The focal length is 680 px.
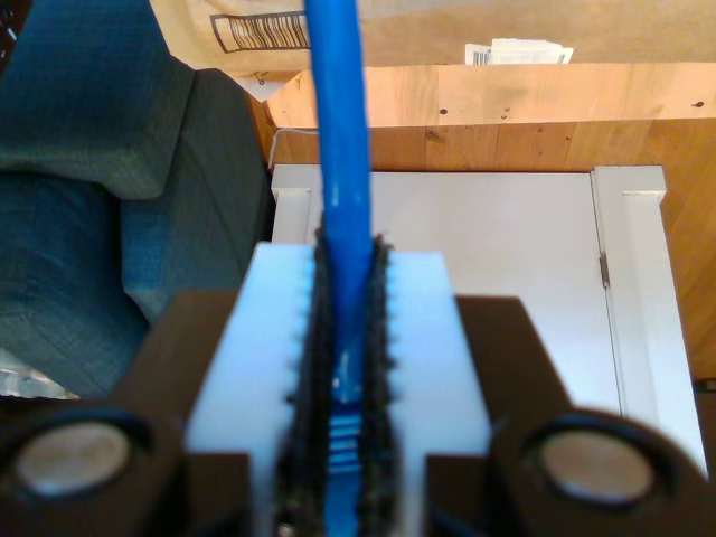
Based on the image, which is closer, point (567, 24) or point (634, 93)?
point (567, 24)

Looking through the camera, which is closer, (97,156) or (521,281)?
(97,156)

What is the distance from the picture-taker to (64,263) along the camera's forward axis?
1018mm

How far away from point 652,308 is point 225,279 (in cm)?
114.6

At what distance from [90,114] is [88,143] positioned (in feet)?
0.197

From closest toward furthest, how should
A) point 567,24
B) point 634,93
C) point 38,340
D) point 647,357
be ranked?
point 567,24 < point 634,93 < point 38,340 < point 647,357

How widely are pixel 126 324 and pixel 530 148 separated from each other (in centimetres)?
134.9

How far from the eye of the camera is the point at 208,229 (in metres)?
1.403

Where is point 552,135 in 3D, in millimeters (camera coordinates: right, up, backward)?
(543, 381, -2000)

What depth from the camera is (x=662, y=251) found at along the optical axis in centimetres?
195.5

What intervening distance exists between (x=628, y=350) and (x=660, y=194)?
0.547m

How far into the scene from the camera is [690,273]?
2560 mm

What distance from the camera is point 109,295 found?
1101 millimetres

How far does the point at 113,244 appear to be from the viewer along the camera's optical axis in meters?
1.149

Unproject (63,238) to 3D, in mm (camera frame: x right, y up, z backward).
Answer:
(-455, 41, -1030)

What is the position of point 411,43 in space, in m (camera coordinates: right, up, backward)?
(0.033, 0.162, -0.498)

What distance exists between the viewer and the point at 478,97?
0.683 m

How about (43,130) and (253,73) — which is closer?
(253,73)

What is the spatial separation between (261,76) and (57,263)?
60.1 centimetres

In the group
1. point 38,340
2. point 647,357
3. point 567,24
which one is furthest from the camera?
point 647,357

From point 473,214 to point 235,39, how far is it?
1603 mm

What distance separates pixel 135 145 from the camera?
3.562 ft

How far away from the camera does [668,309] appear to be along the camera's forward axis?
1.858 metres
